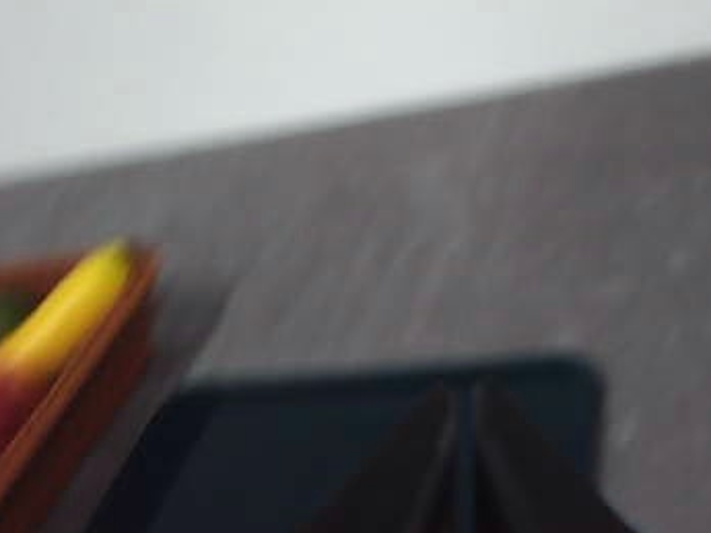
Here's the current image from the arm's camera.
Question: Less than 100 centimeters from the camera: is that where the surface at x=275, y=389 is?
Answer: yes

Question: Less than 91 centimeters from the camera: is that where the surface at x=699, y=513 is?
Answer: yes

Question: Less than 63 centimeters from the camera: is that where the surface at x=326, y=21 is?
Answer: no

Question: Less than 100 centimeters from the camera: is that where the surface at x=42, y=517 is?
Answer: yes

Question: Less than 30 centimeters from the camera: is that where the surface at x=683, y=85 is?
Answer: no

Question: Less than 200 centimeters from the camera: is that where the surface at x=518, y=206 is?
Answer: yes

